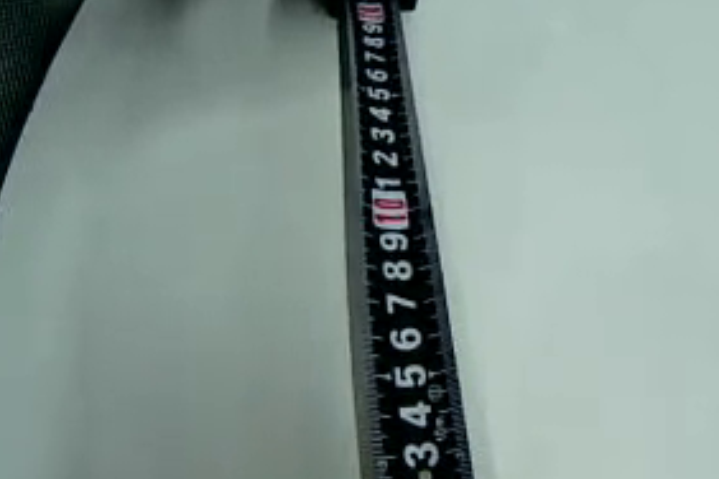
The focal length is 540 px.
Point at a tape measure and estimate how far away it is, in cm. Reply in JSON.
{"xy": [409, 408], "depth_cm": 12.5}
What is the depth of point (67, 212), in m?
0.173
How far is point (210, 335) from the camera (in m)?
0.151
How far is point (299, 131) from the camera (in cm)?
18.2
